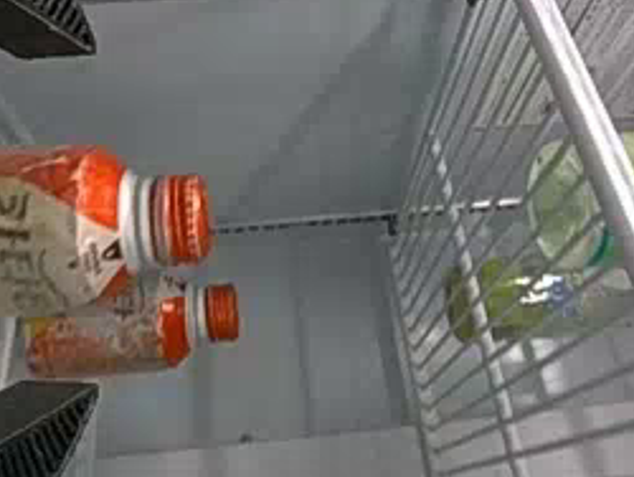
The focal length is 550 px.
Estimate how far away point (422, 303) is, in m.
0.501
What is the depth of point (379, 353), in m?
0.515
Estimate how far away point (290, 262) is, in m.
0.551
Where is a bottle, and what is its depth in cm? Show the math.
Position in the image: (133, 333)
Edges: (26, 336), (236, 315)
Size in pixels = √((236 − 26)² + (336 − 315)²) = 211 px
True size ≈ 12.4 cm
Depth = focal length × true size / size in pixels = 550 × 12.4 / 211 = 32.3 cm
